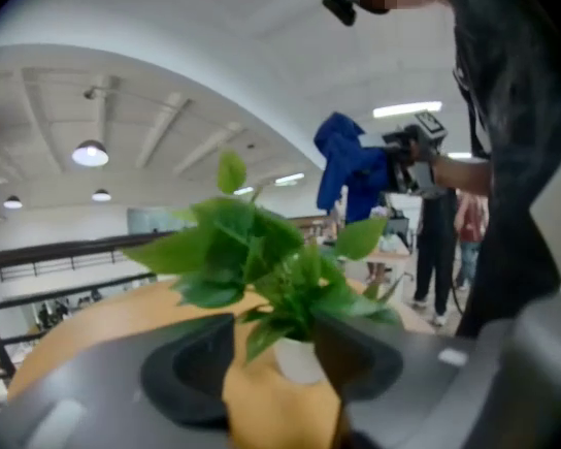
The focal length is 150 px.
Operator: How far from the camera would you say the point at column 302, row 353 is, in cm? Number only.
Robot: 14.7
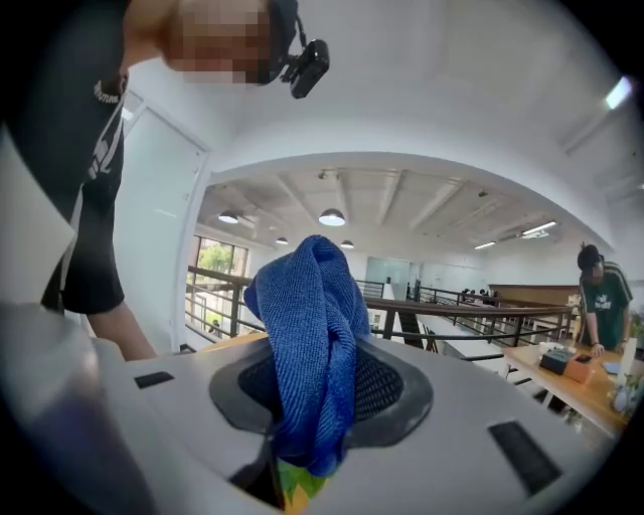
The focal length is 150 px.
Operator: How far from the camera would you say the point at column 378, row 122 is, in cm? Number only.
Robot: 108.3
